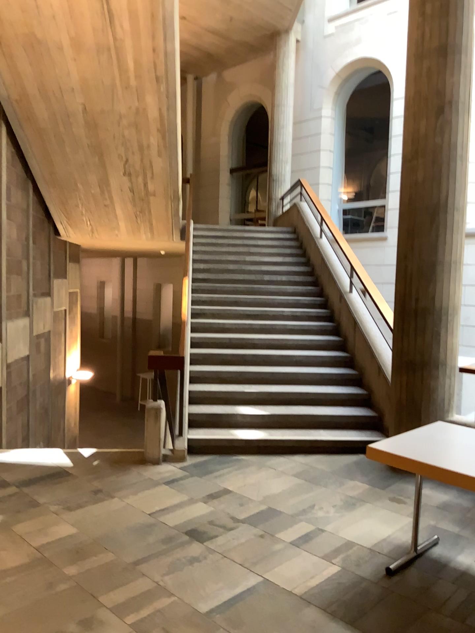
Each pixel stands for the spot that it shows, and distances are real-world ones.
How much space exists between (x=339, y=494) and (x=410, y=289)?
1793mm

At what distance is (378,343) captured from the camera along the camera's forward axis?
4.67m

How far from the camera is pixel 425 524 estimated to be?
3.47 meters

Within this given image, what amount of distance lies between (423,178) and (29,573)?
13.0 ft

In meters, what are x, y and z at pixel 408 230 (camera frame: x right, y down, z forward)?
(1.46, -0.68, 4.47)

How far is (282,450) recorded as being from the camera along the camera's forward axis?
194 inches

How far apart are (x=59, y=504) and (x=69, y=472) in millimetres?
622

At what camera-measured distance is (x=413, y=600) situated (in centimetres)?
266

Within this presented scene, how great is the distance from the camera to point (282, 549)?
312 cm

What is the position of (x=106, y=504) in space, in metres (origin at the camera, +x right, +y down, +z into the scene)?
(-0.91, 1.36, 3.66)

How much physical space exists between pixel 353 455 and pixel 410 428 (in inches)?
23.1

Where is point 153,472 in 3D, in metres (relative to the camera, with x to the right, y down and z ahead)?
(-0.68, 1.34, 4.32)

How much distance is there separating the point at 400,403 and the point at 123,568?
2.75 meters

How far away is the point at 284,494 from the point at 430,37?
151 inches

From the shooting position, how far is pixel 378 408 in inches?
191

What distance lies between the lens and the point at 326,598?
2662 mm

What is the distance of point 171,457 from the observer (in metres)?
4.69

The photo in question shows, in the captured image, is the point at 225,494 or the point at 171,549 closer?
the point at 171,549

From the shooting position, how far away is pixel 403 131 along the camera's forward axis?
14.9 ft
